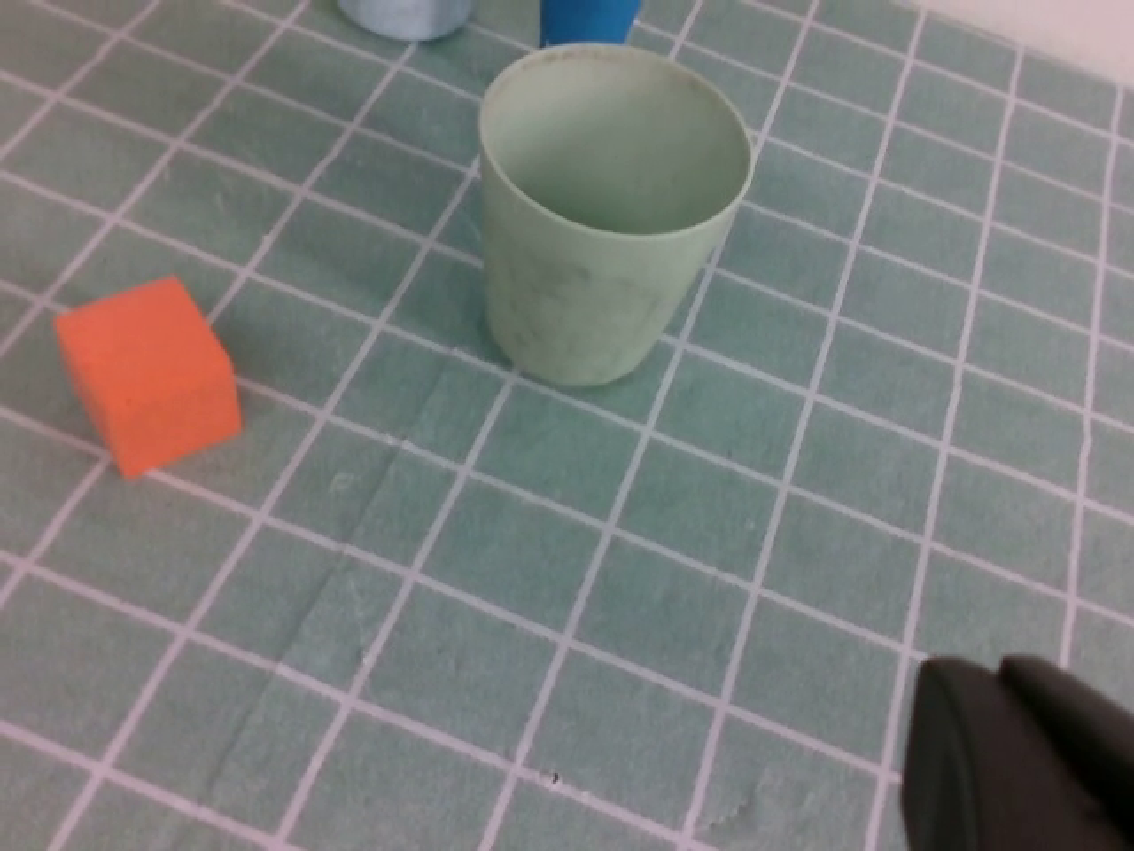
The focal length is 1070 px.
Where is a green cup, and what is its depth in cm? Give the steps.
Location: (615, 158)
Edges: (611, 45), (624, 374)
Size in the image = √((624 - 611)² + (374 - 45)²) = 329 px
Actual size ≈ 10.4 cm
Distance = focal length × actual size / size in the image = 1070 × 10.4 / 329 = 33.8 cm
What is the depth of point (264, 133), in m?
0.41
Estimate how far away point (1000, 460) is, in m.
0.39
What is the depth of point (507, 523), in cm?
33.5
